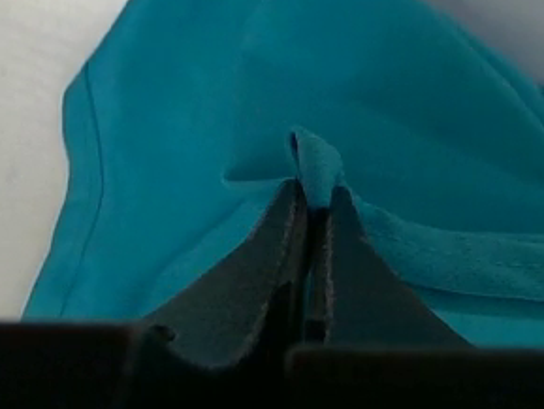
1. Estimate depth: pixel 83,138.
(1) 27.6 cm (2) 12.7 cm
(1) 27.6 cm
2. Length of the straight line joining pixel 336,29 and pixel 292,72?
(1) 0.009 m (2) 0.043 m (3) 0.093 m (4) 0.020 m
(4) 0.020 m
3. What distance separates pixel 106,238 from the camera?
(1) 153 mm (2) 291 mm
(2) 291 mm
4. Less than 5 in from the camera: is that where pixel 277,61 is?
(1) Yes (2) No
(2) No
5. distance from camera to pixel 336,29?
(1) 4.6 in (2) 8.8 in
(2) 8.8 in
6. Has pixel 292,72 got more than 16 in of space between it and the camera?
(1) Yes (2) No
(2) No
